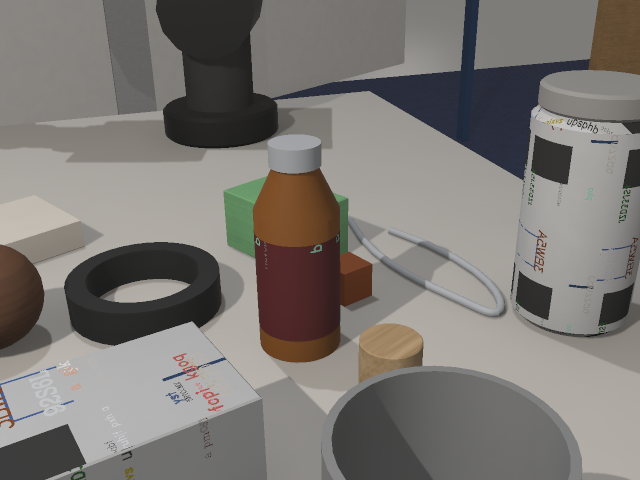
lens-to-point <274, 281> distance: 41 cm.
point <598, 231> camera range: 41 cm.
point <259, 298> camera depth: 43 cm.
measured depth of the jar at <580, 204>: 41 cm.
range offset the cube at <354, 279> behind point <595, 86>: 8 cm.
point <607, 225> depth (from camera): 41 cm.
